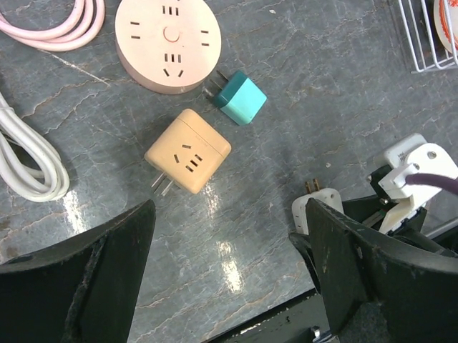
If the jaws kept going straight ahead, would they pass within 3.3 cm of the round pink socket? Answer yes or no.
no
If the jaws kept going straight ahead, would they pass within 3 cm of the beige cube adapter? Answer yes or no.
no
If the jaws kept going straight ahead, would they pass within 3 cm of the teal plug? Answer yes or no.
no
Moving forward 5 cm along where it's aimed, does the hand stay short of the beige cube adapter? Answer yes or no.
yes
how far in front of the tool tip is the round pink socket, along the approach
18.5 cm
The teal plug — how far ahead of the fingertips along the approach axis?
16.7 cm
